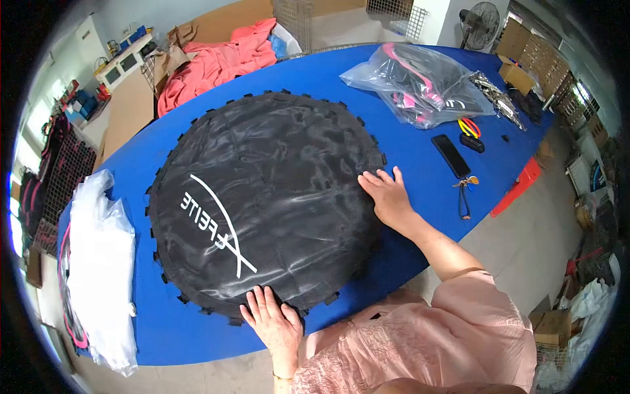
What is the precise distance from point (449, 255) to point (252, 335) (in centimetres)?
45.9

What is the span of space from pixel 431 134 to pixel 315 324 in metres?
0.670

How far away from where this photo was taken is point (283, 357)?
31.8 centimetres

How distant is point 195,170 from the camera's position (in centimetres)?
54.5

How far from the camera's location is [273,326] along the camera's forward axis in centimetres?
33.6

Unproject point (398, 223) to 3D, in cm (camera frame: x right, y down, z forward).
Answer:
(16.6, 6.1, 41.6)

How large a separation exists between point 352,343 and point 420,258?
1.019ft

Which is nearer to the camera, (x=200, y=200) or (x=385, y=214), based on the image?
(x=385, y=214)

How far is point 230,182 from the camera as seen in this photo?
53.1 centimetres

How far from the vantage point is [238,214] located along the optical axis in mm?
492

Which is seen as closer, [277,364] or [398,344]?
[398,344]

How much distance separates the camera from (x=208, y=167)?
55.0 cm

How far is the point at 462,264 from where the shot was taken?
12.98 inches

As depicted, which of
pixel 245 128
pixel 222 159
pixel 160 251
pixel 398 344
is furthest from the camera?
pixel 245 128

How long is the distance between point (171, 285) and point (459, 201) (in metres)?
0.847

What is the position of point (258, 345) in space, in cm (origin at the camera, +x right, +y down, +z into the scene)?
(-14.3, 33.9, 34.6)

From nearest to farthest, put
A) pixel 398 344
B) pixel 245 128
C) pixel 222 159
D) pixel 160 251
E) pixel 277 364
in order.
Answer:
pixel 398 344 → pixel 277 364 → pixel 160 251 → pixel 222 159 → pixel 245 128

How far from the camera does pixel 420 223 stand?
398mm

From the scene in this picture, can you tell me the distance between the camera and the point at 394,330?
0.220 meters

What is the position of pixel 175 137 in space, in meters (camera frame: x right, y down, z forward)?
(-0.561, -0.219, 0.598)

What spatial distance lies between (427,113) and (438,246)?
1.410 ft

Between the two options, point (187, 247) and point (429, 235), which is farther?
point (187, 247)

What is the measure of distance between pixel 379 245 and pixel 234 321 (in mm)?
388
